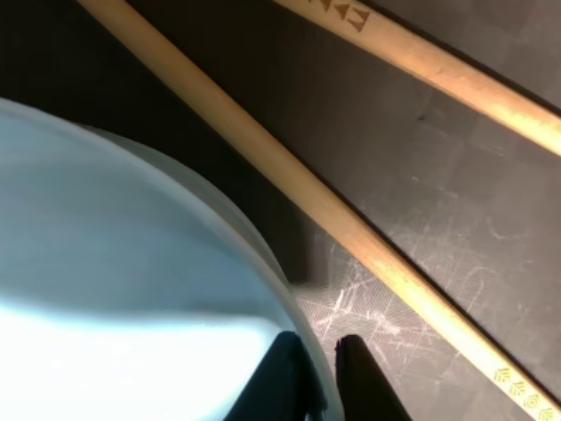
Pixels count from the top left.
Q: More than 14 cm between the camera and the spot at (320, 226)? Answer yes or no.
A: no
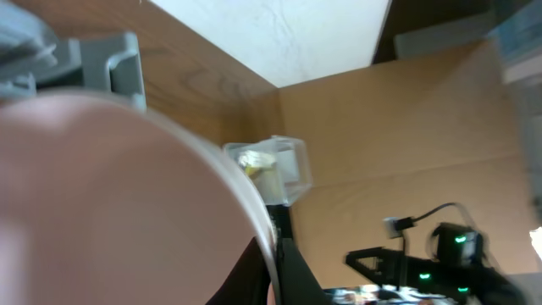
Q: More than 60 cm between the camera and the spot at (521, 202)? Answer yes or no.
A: yes
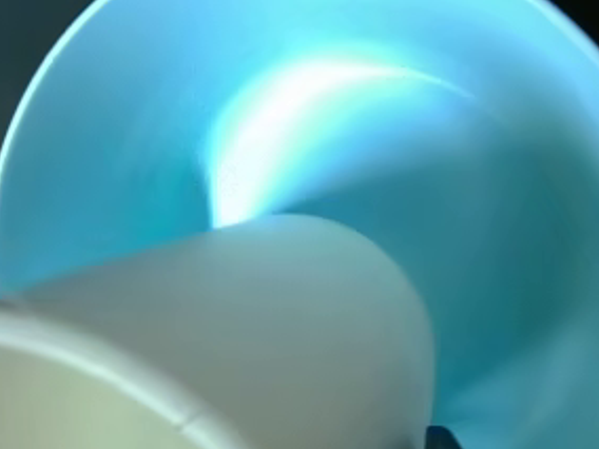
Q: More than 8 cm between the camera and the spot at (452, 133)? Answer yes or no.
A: yes
